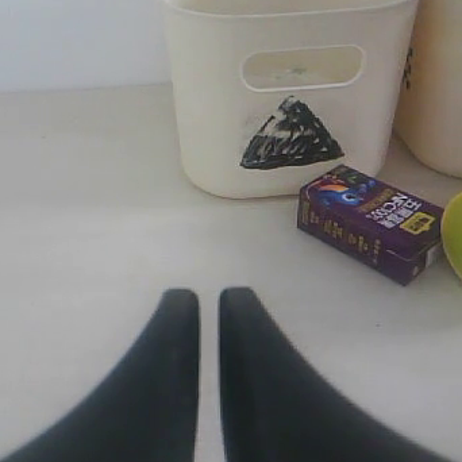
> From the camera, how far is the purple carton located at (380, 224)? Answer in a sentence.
The purple carton located at (380, 224) sits 39.9 centimeters from the camera.
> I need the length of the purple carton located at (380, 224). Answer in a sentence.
The span of the purple carton located at (380, 224) along its longest direction is 9.4 centimeters.
